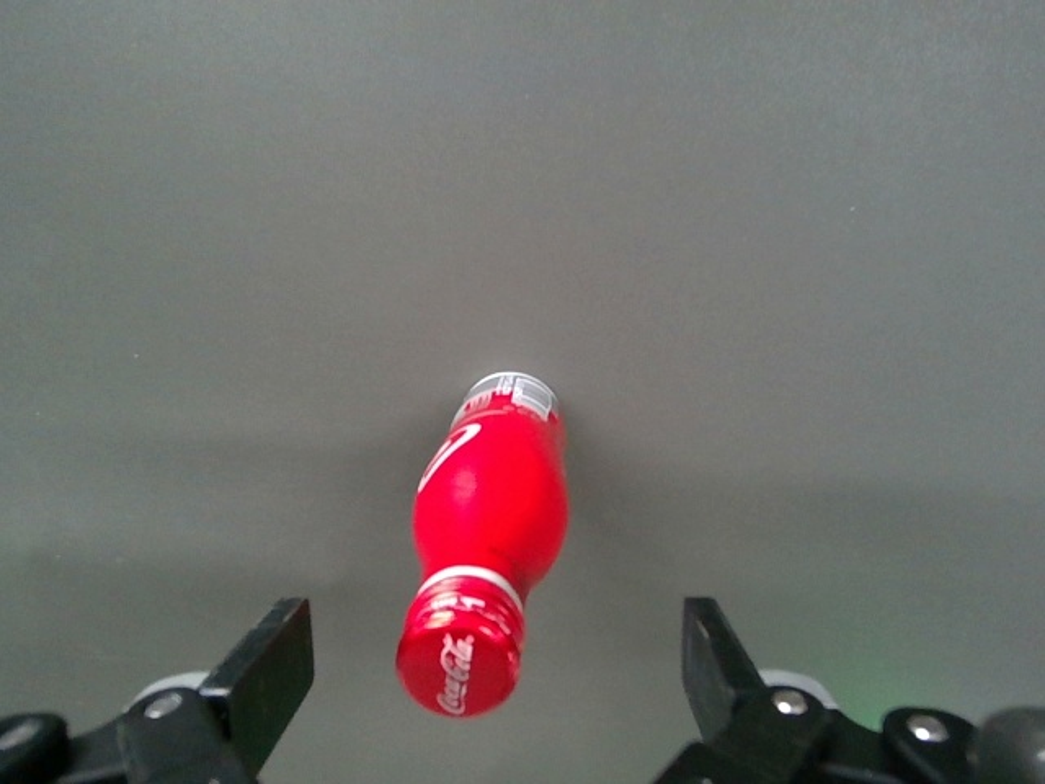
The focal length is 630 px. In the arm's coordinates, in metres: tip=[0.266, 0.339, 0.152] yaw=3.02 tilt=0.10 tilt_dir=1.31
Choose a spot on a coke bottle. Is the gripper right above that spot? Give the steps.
Coke bottle: at (492, 490)
Going straight down, the gripper lands at: (490, 609)
Gap right in the image ≈ -0.002 m
Gap up in the image ≈ 0.012 m
Image right, in the arm's axes = (cos(yaw), sin(yaw)) = (cos(3.02), sin(3.02)) = (-0.993, 0.121)
Image up, in the arm's axes = (-sin(yaw), cos(yaw)) = (-0.121, -0.993)
Move = gap right × image right + gap up × image up = -0.002 × (-0.993, 0.121) + 0.012 × (-0.121, -0.993) = (0.001, -0.012) m
New position = tip + move = (0.266, 0.339) + (0.001, -0.012) = (0.267, 0.327) m
Length of the move = √(0.001² + (-0.012)²) = 0.012 m
Lined up (within 0.02 m)? 0.012 < 0.02, so yes
